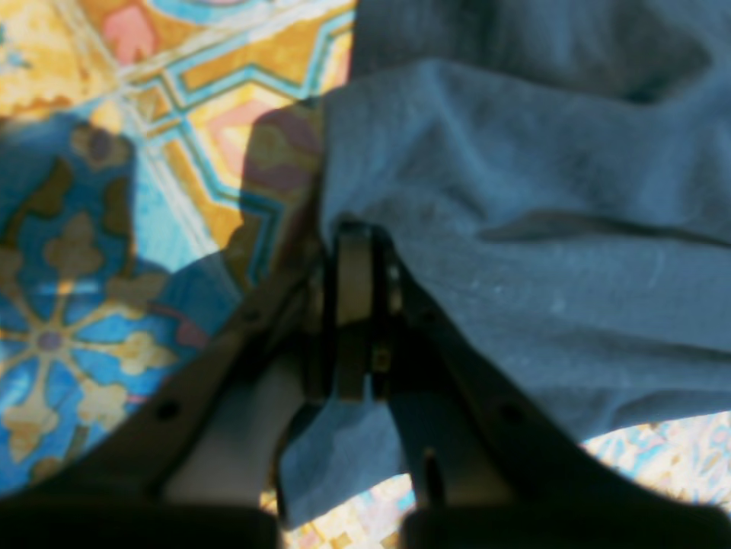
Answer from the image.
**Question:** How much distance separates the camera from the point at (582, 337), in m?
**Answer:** 0.165

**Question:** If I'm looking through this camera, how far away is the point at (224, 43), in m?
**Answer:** 0.105

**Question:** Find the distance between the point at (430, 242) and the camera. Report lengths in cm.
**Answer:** 13.0

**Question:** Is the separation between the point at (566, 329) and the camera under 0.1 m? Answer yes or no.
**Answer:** No

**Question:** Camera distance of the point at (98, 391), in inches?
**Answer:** 4.4

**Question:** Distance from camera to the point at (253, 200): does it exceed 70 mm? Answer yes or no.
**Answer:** Yes

